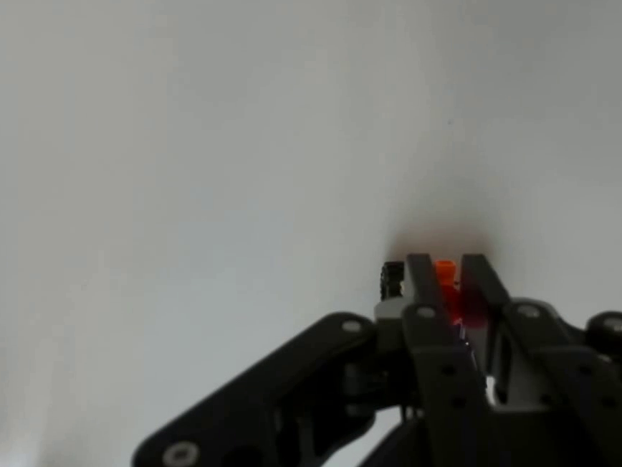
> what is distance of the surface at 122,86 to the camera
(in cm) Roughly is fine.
Approximately 25 cm.
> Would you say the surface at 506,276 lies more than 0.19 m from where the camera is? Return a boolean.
True
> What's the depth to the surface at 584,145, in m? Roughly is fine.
Around 0.24 m.
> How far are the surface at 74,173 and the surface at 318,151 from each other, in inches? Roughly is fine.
roughly 5 in
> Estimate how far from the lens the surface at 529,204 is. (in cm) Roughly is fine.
About 24 cm.
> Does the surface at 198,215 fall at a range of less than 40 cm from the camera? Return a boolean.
True
